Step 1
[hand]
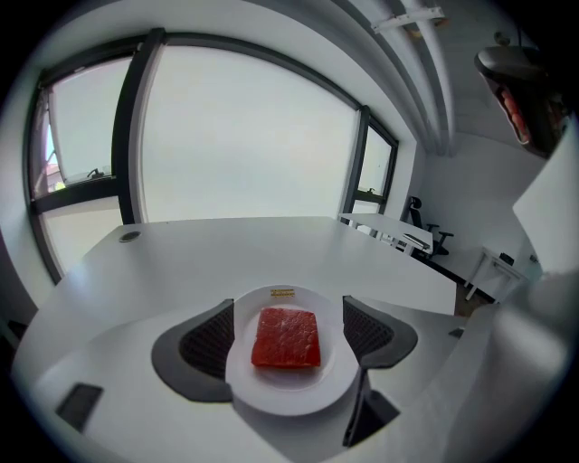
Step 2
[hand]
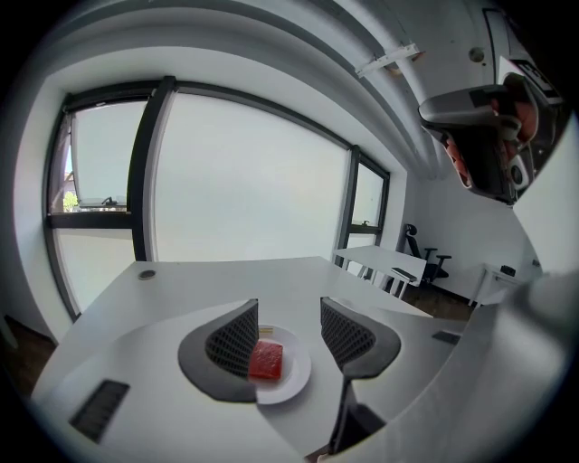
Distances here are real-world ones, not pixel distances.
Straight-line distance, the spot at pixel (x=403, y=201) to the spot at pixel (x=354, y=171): 94 cm.
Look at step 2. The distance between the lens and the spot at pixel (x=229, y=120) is 68 cm.
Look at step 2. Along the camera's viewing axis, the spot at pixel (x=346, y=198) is 132 cm out.
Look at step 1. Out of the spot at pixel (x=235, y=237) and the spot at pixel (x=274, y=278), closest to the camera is the spot at pixel (x=274, y=278).
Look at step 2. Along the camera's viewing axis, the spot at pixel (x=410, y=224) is 173 cm out.
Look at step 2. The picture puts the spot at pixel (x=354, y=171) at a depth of 122 cm.
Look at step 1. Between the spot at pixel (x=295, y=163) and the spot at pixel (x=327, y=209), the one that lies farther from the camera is the spot at pixel (x=327, y=209).
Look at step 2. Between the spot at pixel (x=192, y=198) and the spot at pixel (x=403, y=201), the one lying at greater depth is the spot at pixel (x=403, y=201).
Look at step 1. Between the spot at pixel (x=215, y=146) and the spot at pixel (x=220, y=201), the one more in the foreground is the spot at pixel (x=215, y=146).
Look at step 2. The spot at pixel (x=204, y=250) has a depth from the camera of 79 cm.
